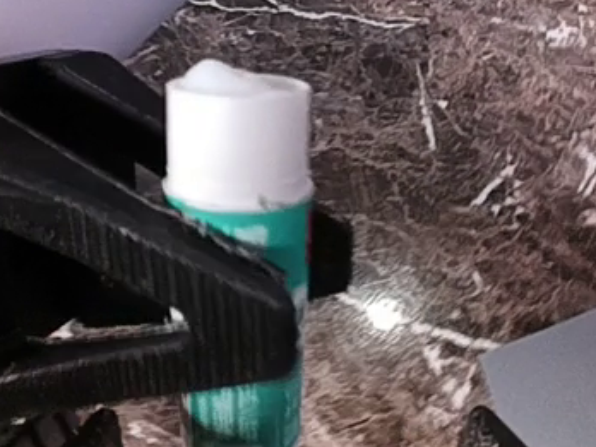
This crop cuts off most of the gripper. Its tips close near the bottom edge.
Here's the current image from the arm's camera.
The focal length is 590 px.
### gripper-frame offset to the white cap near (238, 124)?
0.3 in to the left, 2.2 in up and 0.4 in forward

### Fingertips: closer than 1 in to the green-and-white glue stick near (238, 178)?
nope

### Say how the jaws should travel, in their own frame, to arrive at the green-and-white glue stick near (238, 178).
0.3 in to the left, 1.9 in up and 0.4 in forward

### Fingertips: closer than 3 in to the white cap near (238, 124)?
yep

